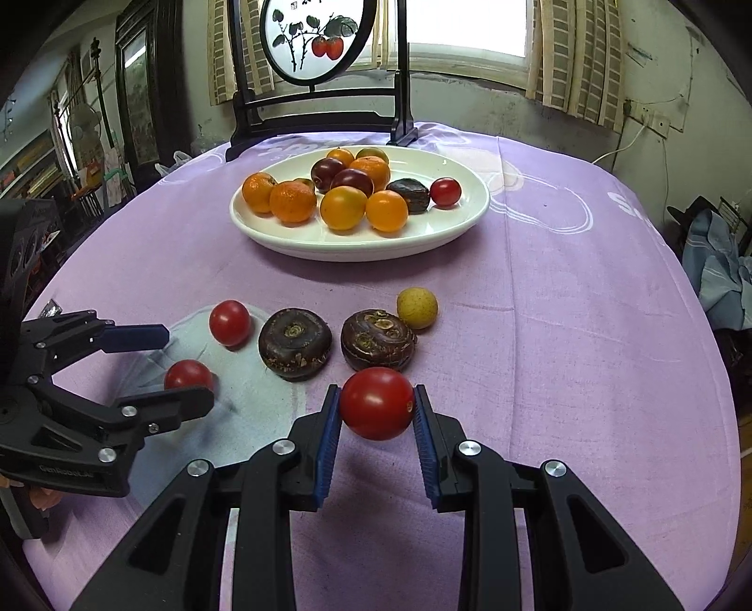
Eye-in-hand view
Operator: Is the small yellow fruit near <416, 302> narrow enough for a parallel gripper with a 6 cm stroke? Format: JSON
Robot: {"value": true}
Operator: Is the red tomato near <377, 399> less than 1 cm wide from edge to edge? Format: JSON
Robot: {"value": false}
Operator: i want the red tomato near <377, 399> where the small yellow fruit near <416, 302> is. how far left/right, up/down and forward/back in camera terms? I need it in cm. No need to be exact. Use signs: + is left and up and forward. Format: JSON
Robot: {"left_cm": -2, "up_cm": 4, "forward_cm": 7}
